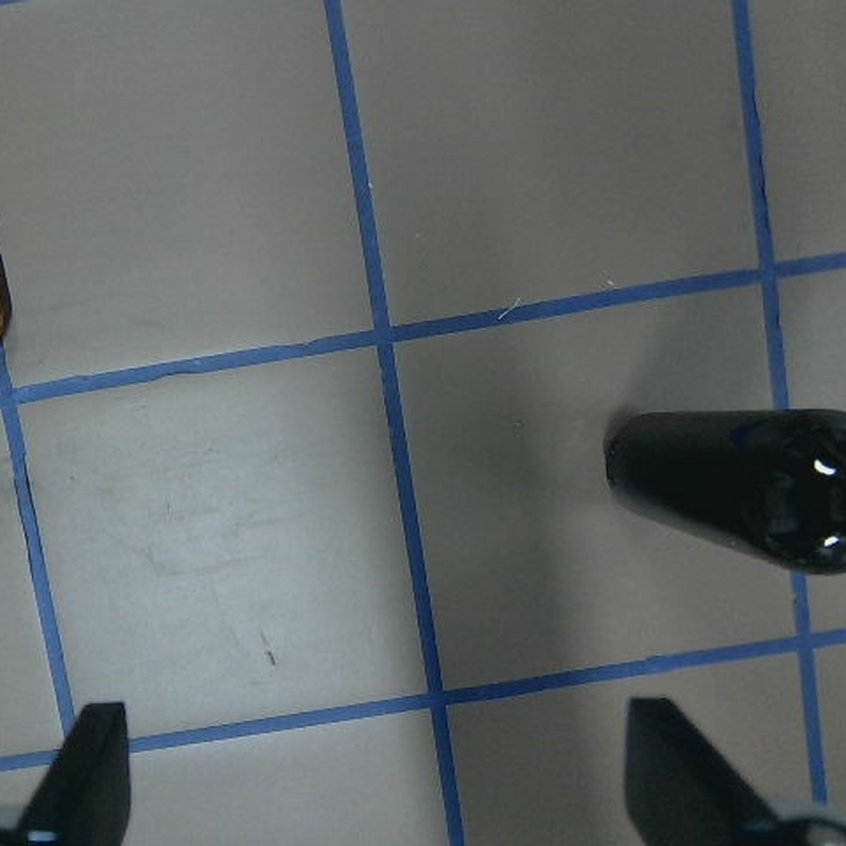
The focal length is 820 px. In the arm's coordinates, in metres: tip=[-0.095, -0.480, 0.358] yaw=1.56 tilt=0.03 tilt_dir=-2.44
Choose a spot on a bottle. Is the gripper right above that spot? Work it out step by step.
Bottle: at (767, 483)
Going straight down, the gripper lands at: (338, 468)
Offset right in the picture ≈ 0.176 m
Offset up in the picture ≈ 0.016 m
Picture right, in the arm's axes = (cos(yaw), sin(yaw)) = (cos(1.56), sin(1.56)) = (0.011, 1.000)
Picture up, in the arm's axes = (-sin(yaw), cos(yaw)) = (-1.000, 0.011)
Move = offset right × picture right + offset up × picture up = 0.176 × (0.011, 1.000) + 0.016 × (-1.000, 0.011) = (-0.014, 0.176) m
Target = tip + move = (-0.095, -0.480) + (-0.014, 0.176) = (-0.109, -0.304) m
Length of the move = √((-0.014)² + 0.176²) = 0.177 m
Lined up (within 0.02 m)? 0.177 ≥ 0.02, so no
